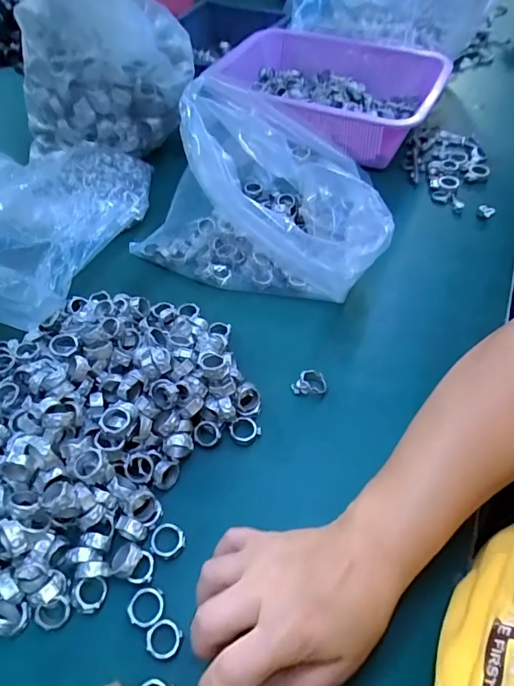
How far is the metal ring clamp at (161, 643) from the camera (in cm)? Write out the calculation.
Edges: (164, 619), (164, 661)
Physical size ≈ 2.6 cm
Size in the image = 661 − 619 = 42 px
Focal length ≈ 470 px
Depth = focal length × physical size / size in the image = 470 × 2.6 / 42 = 29.1 cm
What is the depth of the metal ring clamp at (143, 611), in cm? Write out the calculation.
Edges: (145, 587), (145, 629)
Physical size ≈ 2.7 cm
Size in the image = 629 − 587 = 42 px
Depth = focal length × physical size / size in the image = 470 × 2.7 / 42 = 30.2 cm
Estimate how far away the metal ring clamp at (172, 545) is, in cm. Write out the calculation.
Edges: (167, 523), (167, 559)
Physical size ≈ 2.6 cm
Size in the image = 559 − 523 = 36 px
Depth = focal length × physical size / size in the image = 470 × 2.6 / 36 = 33.9 cm
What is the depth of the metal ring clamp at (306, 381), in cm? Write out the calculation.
Edges: (290, 386), (327, 386)
Physical size ≈ 3.2 cm
Size in the image = 327 − 290 = 37 px
Depth = focal length × physical size / size in the image = 470 × 3.2 / 37 = 40.6 cm
